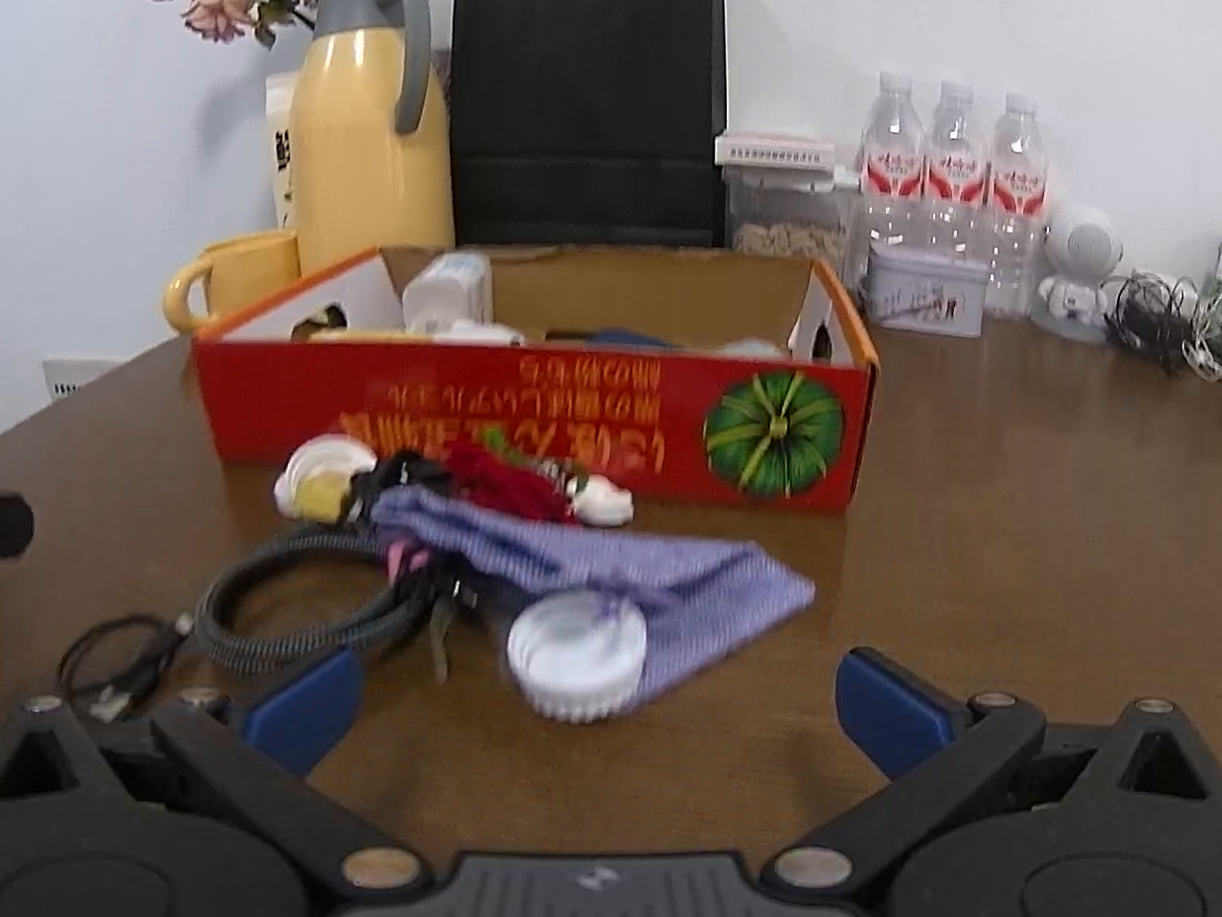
Order the white jar lid near (574, 651) and the box near (684, 422) by distance to the camera: which is closest? Tell me briefly. Closer: the white jar lid
To grasp the white jar lid near (574, 651), what opening width is needed? Tell me briefly. Approximately 4.0 centimeters.
Depth estimate for the purple cloth pouch near (706, 596), please. Tell me briefly. About 25.3 centimeters from the camera.
